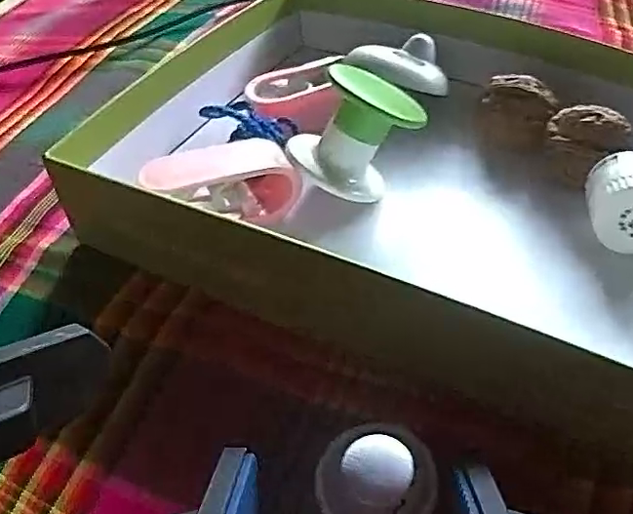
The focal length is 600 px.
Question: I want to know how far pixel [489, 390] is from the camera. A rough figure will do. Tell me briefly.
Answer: Maybe 0.13 metres.

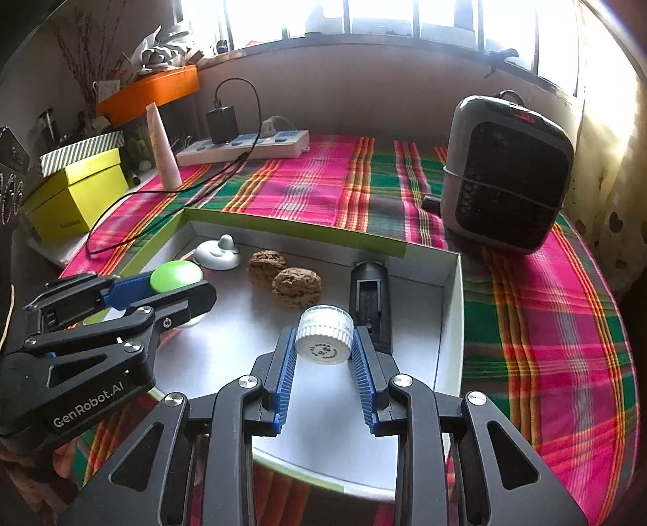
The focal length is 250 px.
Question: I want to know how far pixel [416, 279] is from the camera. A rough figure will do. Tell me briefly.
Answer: Maybe 0.17 metres.

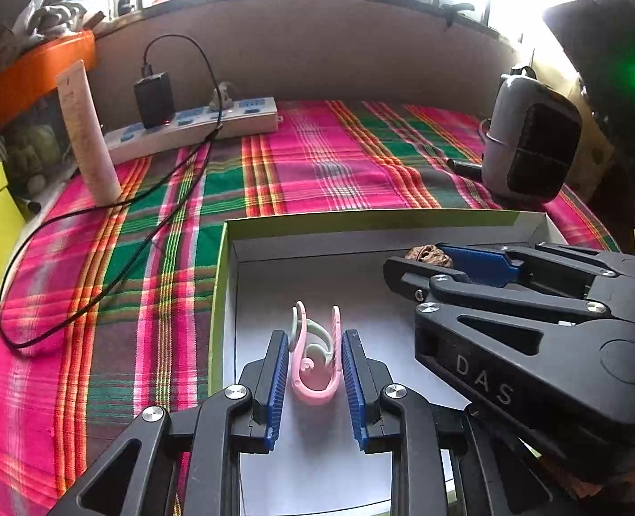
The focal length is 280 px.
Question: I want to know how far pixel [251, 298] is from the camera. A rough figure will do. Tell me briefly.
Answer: Maybe 0.15 metres.

